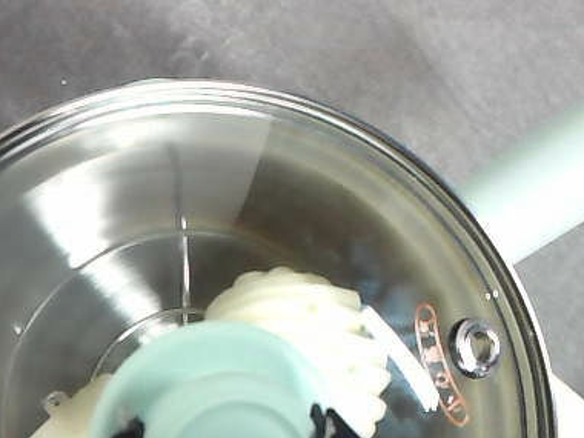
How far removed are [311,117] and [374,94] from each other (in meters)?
0.167

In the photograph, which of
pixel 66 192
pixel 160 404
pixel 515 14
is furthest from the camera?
pixel 515 14

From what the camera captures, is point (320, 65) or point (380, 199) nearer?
point (380, 199)

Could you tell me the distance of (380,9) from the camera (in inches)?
13.04

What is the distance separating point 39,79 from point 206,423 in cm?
23.1

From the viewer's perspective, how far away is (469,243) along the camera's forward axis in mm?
166

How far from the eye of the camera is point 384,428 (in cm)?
17.1

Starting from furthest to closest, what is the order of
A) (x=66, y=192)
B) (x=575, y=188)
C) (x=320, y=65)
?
(x=320, y=65) > (x=575, y=188) > (x=66, y=192)

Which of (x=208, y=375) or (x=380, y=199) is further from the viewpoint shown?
(x=380, y=199)

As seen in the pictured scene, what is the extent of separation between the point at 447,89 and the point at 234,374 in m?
0.251

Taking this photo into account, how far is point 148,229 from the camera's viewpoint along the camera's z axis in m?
0.176

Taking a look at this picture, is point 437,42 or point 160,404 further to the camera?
point 437,42

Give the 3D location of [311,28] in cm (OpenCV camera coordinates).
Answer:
(0.8, -8.5, 32.3)

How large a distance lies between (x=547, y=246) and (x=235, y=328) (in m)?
0.247

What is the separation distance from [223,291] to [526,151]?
96mm

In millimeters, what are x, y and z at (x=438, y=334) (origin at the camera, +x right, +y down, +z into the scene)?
(34, 27, 166)

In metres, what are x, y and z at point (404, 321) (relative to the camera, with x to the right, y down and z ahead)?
(0.027, 0.025, 0.171)

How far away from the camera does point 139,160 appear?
16.1 centimetres

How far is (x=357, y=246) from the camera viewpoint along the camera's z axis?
17.6 cm

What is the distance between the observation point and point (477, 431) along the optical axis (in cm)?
16.2

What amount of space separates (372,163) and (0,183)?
0.084 meters

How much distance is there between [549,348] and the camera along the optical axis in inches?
12.78

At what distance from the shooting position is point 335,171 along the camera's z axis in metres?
0.170
